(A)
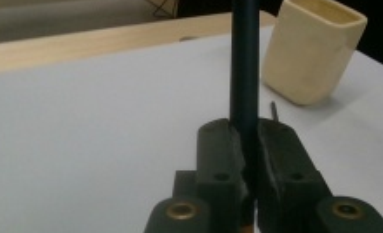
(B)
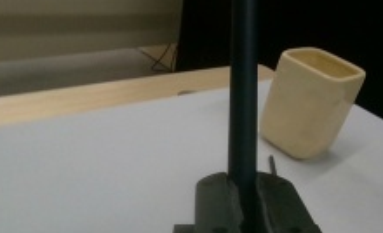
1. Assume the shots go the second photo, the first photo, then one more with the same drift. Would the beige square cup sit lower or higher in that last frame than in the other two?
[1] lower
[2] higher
2
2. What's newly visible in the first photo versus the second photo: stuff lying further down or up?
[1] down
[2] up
1
